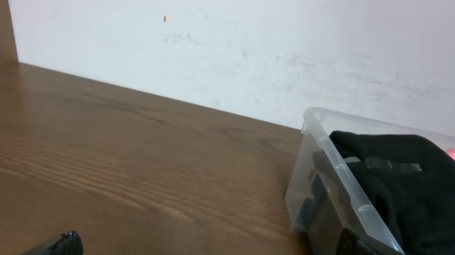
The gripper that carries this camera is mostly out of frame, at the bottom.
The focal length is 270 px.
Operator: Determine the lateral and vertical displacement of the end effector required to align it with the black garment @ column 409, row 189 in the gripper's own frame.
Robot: right: 16 cm, down: 5 cm
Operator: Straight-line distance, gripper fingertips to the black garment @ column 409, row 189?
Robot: approx. 19 cm
